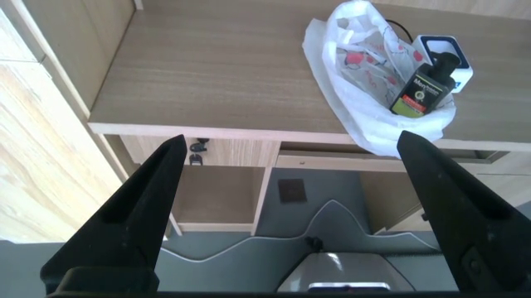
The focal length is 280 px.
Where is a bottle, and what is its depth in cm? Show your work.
Location: (430, 85)
Opposite edges: (413, 74), (441, 99)
Span in the image = √((441 - 413)² + (99 - 74)²) = 38 px
Actual span ≈ 6.1 cm
Depth = focal length × actual span / span in the image = 280 × 6.1 / 38 = 44.9 cm
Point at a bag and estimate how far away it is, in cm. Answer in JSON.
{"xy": [363, 62], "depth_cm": 59.7}
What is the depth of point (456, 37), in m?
0.714
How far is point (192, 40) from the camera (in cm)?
56.9
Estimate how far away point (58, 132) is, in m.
0.447
